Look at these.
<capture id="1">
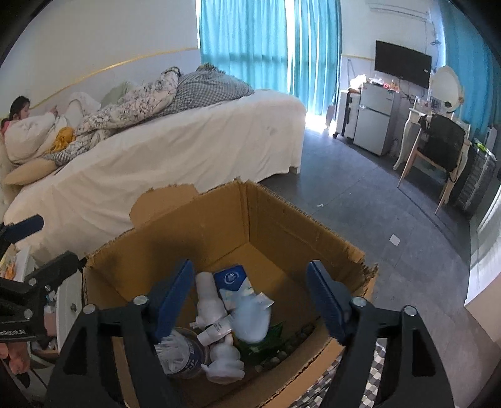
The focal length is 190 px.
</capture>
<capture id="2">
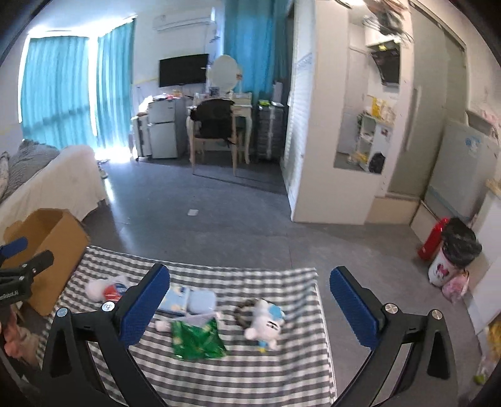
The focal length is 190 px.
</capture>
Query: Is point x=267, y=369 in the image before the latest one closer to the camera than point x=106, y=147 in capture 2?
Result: yes
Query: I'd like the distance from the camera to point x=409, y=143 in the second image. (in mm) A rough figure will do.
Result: 996 millimeters
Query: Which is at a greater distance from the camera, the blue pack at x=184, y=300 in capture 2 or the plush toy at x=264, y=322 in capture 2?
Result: the blue pack
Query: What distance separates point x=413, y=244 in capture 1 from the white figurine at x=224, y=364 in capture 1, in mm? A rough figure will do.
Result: 1289 millimeters
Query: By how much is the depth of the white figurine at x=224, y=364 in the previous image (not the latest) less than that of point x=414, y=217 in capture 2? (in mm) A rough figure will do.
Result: 1136 millimeters
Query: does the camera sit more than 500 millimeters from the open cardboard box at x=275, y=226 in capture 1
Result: no
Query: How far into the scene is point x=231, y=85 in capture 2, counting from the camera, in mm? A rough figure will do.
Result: 2085 millimeters
